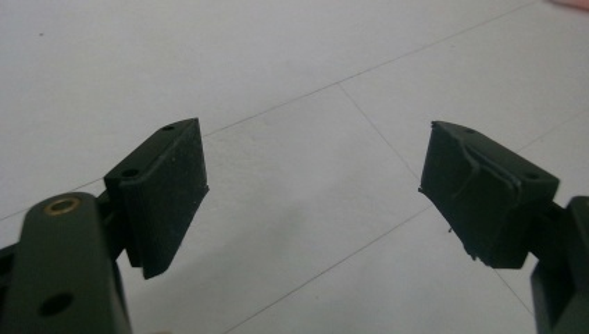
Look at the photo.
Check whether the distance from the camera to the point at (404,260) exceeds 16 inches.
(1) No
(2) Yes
1
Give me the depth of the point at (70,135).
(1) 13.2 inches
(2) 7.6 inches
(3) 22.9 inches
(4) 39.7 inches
2
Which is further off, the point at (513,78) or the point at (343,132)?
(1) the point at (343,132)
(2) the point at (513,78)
2
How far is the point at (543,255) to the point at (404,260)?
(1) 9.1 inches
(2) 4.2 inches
2
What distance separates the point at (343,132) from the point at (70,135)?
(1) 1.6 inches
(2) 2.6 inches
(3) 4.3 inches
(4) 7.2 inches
4
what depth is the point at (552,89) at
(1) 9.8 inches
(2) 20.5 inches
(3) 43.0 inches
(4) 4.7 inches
1
